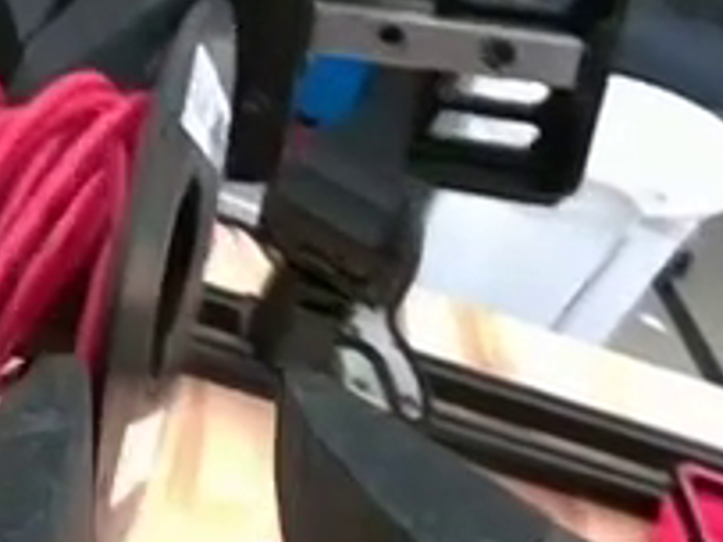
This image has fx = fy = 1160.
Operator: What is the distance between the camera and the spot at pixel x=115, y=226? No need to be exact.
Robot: Approx. 12 centimetres
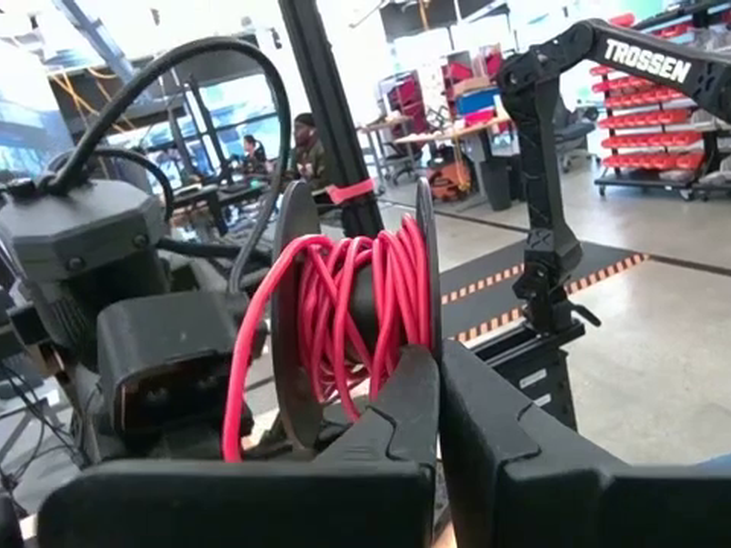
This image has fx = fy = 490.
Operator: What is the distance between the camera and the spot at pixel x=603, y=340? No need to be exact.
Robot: Approx. 214 centimetres
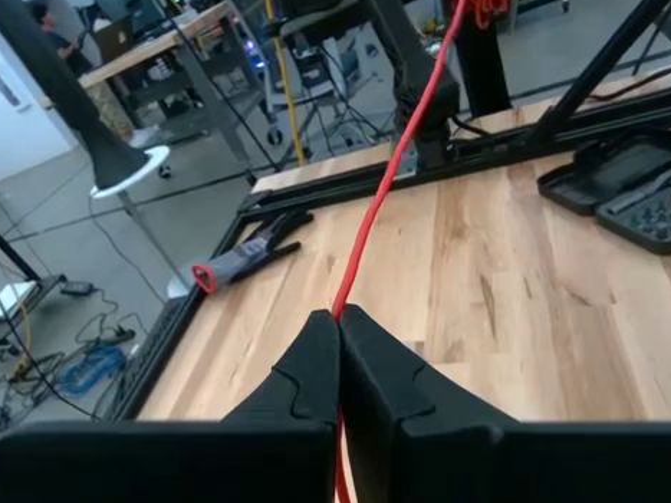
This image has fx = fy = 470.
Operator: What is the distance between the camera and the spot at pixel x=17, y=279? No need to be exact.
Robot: Approx. 316 centimetres
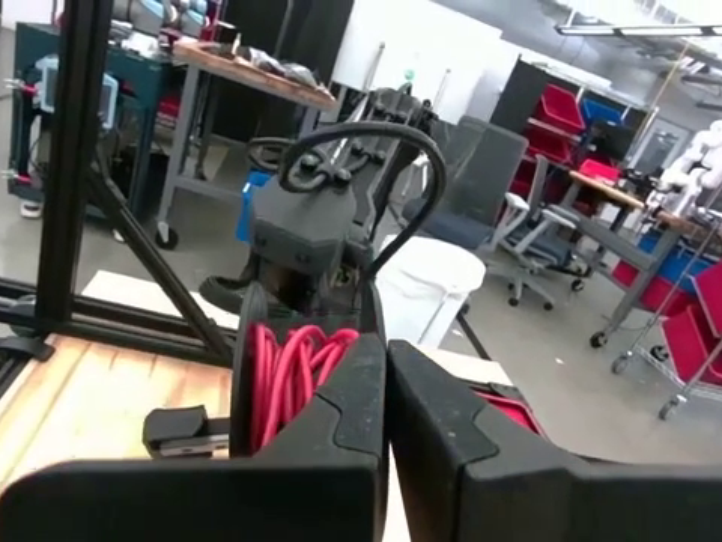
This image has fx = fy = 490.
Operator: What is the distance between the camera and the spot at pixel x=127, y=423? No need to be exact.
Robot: Approx. 53 centimetres
